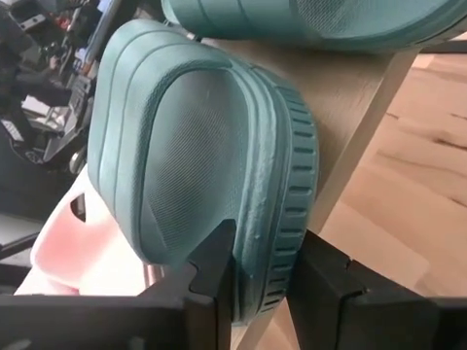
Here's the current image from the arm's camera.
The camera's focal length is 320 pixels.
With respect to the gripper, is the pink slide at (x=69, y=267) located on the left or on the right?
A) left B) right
A) left
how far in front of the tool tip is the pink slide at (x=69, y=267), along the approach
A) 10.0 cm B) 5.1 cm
A) 10.0 cm
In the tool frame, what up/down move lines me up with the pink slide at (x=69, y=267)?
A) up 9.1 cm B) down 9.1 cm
B) down 9.1 cm
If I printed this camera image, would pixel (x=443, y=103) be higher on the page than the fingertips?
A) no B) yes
B) yes
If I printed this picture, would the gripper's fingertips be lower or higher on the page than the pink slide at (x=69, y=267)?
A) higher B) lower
A) higher
